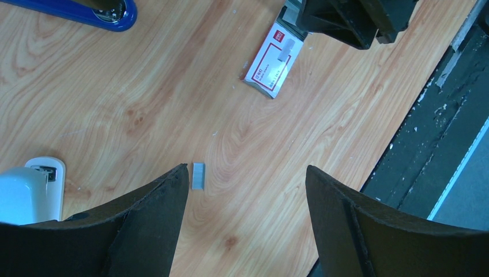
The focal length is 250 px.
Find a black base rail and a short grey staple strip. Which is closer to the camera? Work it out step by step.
Black base rail: at (438, 133), depth ≈ 33.9 cm
Short grey staple strip: at (198, 175), depth ≈ 26.4 cm
Compare the depths: 26.4 < 33.9
Closer to the camera: short grey staple strip
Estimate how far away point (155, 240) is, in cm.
9.5
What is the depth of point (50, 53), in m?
0.218
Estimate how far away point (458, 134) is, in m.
0.347
